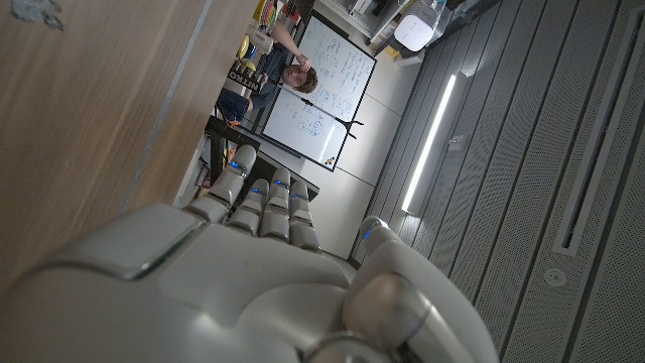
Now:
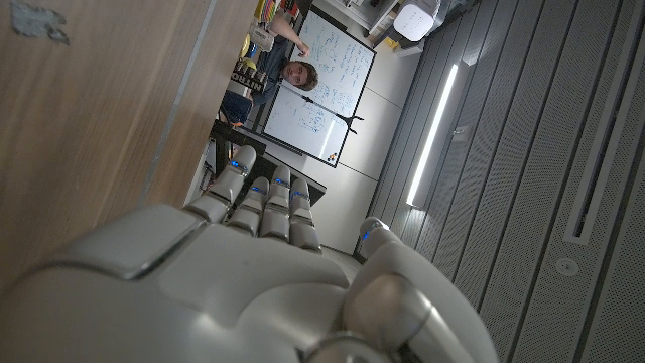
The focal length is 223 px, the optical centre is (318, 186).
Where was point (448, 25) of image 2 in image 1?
[448, 37]
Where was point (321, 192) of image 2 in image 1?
[316, 193]
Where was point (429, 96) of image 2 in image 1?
[428, 105]
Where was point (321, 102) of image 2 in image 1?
[321, 105]
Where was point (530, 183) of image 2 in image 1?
[522, 193]
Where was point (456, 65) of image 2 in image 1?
[454, 75]
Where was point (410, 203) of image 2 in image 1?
[405, 209]
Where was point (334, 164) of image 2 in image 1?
[332, 168]
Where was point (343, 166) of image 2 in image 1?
[340, 171]
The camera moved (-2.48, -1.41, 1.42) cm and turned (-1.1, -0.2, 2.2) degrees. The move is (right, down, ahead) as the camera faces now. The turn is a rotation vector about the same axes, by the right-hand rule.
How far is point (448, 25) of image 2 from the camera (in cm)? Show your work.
Same point in image 1: (448, 37)
Lens distortion: small, but non-square pixels can throw off triangulation
Estimated depth ~ 244.6 cm
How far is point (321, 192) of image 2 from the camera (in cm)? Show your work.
Same point in image 1: (316, 193)
Lens distortion: small
Corrected for the turn = (316, 193) rotated by (1.1, 0.2, -2.2) degrees = (317, 189)
Disparity in x = 317 - 321 = -4 px, too small to triangulate
Estimated depth ~ 93.4 cm
